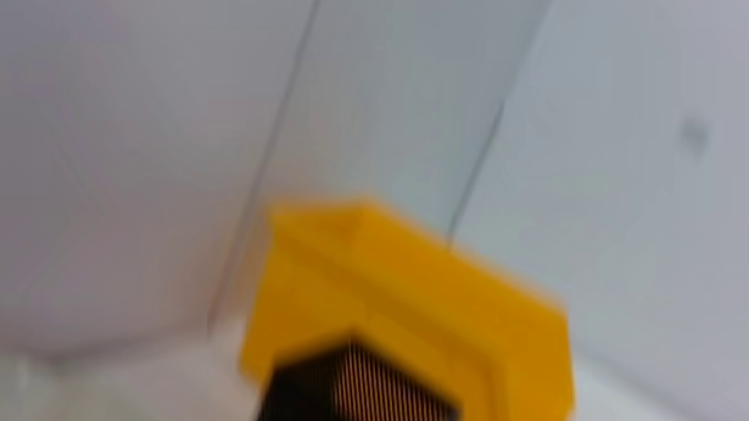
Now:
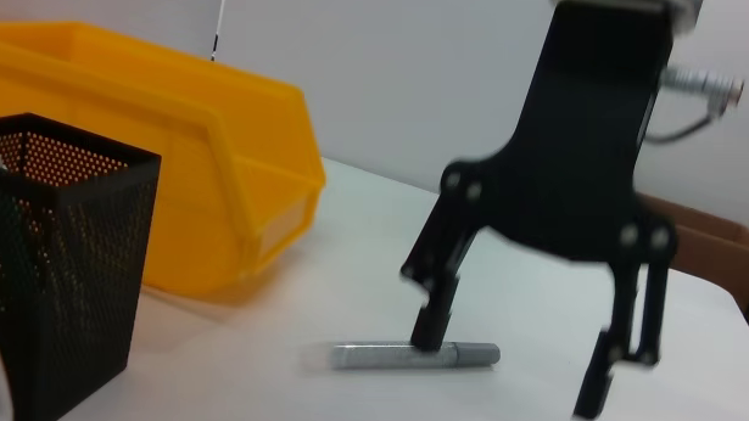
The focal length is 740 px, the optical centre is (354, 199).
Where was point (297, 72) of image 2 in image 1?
[537, 253]
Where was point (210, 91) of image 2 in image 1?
[476, 296]
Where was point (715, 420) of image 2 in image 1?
out of view
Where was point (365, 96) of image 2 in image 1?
[603, 291]
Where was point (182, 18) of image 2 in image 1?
[441, 192]
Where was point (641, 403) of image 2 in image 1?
out of view
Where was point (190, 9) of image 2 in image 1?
[449, 183]
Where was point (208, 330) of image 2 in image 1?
out of view
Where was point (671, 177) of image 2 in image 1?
out of view
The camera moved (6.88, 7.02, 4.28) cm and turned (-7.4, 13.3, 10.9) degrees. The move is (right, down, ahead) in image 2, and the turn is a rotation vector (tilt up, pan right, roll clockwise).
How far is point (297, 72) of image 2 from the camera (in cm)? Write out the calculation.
In image 1: (537, 253)
Lens distortion: small
With the camera's turn undone = (537, 253) rotated by (7.4, -13.3, -10.9) degrees = (360, 139)
Disparity in y = 139 - 72 = 67 px
Pixels from centre = 139 - 199 = -60 px
Depth = (focal length * move down - pixels from centre * move ahead) / disparity = (740 * 7.02 - (-60) * 4.28) / 67 = (5194.8 - (-256.8)) / 67 = 5451.6 / 67 = 81.4 cm
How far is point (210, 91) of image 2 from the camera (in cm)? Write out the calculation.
In image 1: (476, 296)
Lens distortion: small
With the camera's turn undone = (476, 296) rotated by (7.4, -13.3, -10.9) degrees = (310, 191)
Disparity in x = 310 - 210 = 100 px
Pixels from centre = 310 - 354 = -44 px
Depth = (focal length * move right - pixels from centre * move ahead) / disparity = (740 * 6.88 - (-44) * 4.28) / 100 = (5091.2 - (-188.32)) / 100 = 5279.52 / 100 = 52.8 cm
